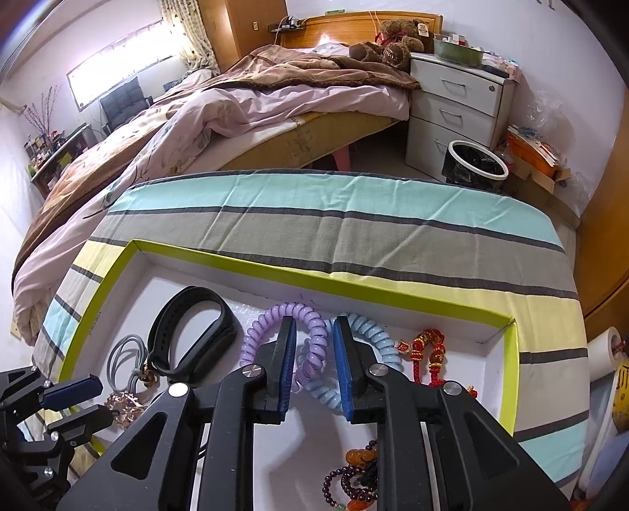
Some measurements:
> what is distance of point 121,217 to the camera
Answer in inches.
9.9 in.
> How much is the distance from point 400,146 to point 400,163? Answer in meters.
0.153 m.
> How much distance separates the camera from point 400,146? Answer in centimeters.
114.8 cm.
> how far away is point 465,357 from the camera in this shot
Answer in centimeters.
11.2 cm.
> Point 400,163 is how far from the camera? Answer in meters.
1.088 m.
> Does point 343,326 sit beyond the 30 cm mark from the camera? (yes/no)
No.
